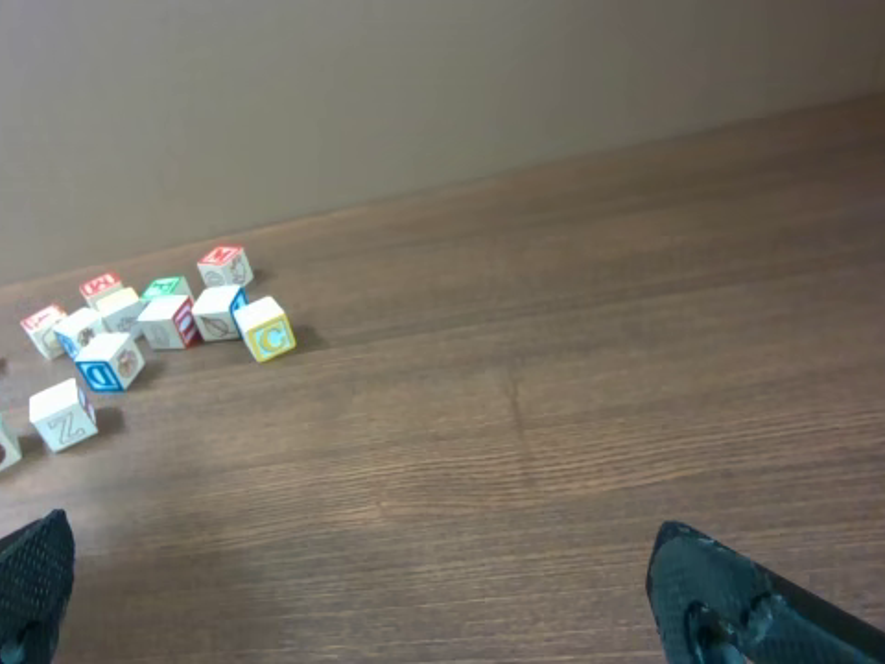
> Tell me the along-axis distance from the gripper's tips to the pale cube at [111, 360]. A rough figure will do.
0.29 m
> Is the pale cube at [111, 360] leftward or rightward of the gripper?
Left
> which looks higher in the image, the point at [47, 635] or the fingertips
The fingertips
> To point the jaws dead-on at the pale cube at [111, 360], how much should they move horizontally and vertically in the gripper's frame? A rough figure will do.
Left 0.17 m, down 0.12 m
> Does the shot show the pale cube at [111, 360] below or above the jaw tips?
Above
